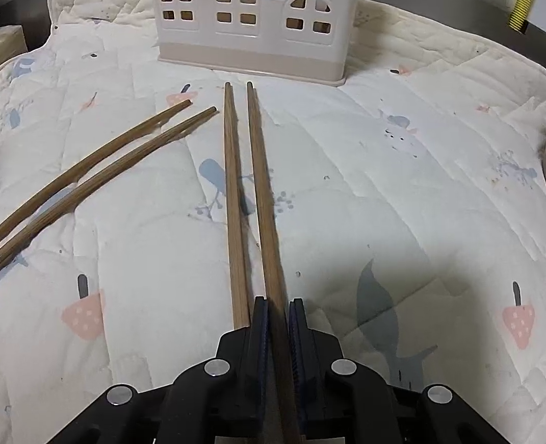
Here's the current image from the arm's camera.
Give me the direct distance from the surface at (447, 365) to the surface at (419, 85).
Around 269 mm.
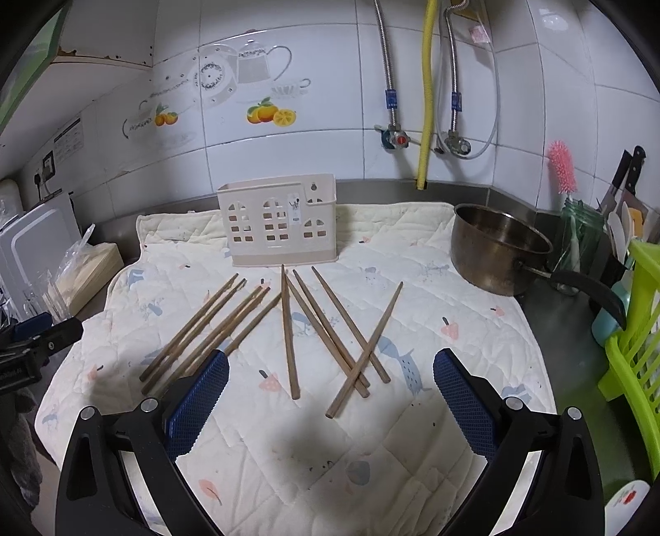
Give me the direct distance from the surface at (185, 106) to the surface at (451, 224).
Around 636 mm.
